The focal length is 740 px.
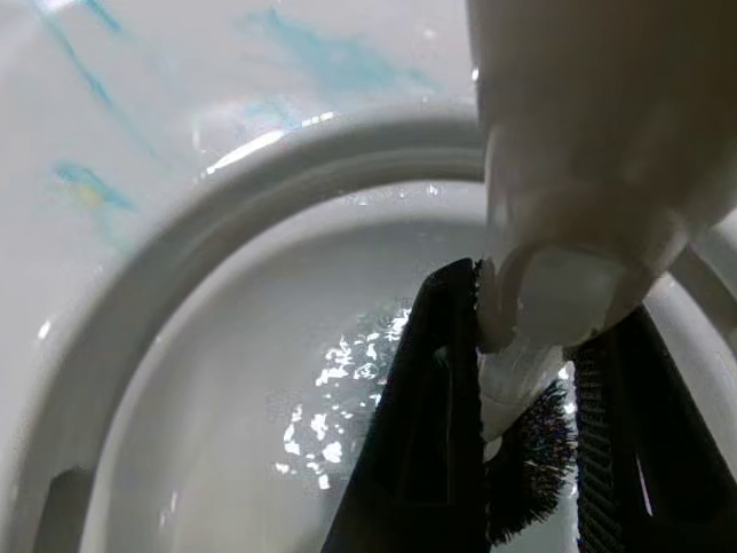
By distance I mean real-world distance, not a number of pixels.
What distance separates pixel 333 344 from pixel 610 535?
0.30m

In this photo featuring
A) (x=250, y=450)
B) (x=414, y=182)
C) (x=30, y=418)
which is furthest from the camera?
(x=250, y=450)

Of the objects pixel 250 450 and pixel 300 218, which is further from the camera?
pixel 250 450

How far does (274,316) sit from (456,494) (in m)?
0.26

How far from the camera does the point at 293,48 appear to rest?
259 millimetres

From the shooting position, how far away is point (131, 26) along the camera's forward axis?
10.32 inches

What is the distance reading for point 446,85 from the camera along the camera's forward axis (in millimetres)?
256

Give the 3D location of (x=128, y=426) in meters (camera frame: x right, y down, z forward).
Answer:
(-0.097, 0.061, 0.309)

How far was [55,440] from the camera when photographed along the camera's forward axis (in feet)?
0.86

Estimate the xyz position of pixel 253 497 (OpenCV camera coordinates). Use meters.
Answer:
(-0.056, 0.107, 0.362)

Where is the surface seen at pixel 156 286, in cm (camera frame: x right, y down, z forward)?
(-7.6, 0.4, 28.0)

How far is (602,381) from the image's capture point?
97 mm

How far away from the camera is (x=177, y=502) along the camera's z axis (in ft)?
1.10

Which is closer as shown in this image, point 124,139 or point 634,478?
point 634,478

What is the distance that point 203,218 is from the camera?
0.881 ft

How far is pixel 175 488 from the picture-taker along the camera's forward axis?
0.34m

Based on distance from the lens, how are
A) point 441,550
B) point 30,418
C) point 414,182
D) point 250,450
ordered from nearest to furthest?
1. point 441,550
2. point 30,418
3. point 414,182
4. point 250,450

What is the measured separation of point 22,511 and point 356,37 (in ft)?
0.63

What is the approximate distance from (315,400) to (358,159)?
0.15 metres

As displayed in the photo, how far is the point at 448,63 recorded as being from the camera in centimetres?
25.7

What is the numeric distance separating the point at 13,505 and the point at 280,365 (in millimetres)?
139

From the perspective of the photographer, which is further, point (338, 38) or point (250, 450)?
point (250, 450)

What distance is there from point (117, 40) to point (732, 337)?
0.26 metres
